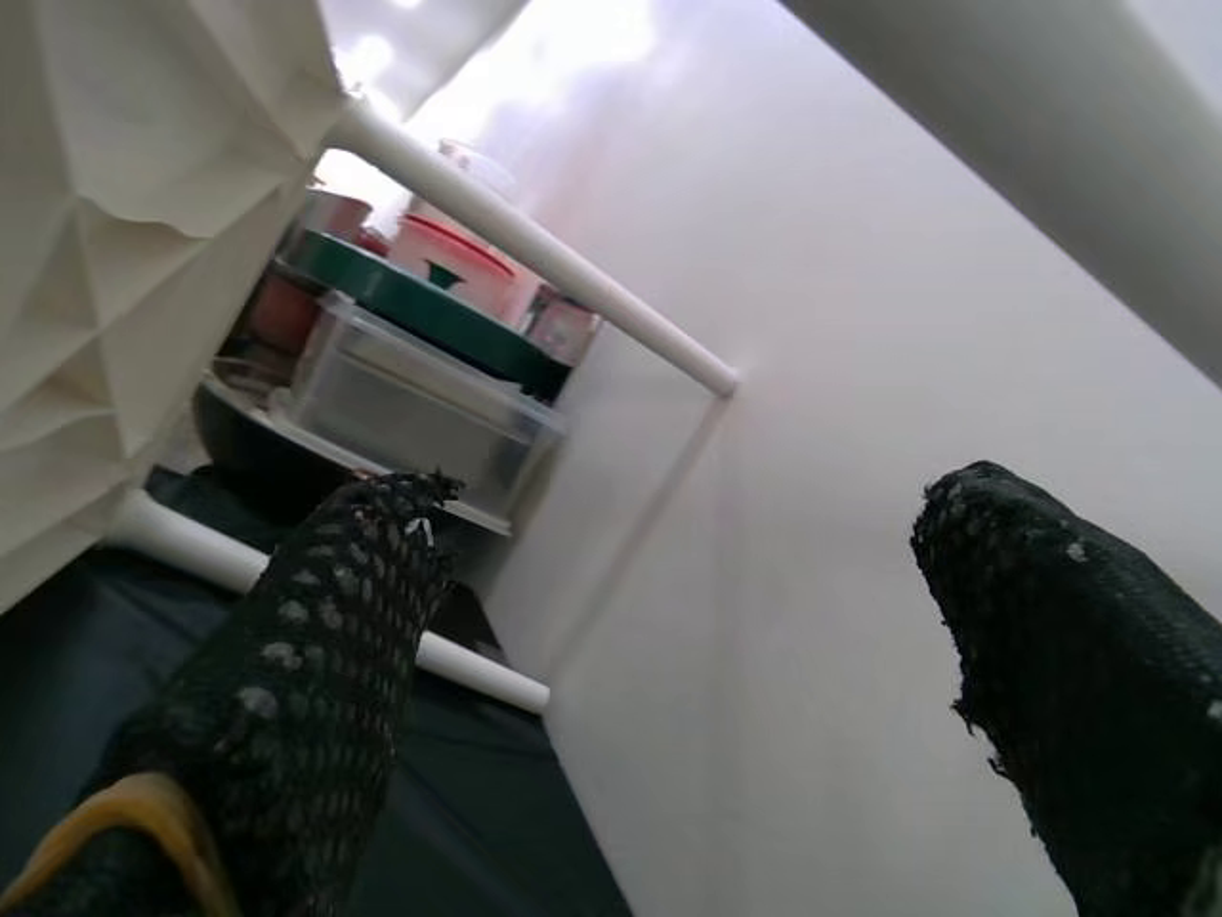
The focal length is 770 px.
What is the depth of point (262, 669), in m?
0.061
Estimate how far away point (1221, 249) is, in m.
0.144
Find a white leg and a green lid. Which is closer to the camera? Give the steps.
White leg: pixel (149, 530), depth ≈ 57.3 cm
Green lid: pixel (388, 291), depth ≈ 84.8 cm
Depths: 57.3 < 84.8
Answer: white leg
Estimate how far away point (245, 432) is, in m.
0.825
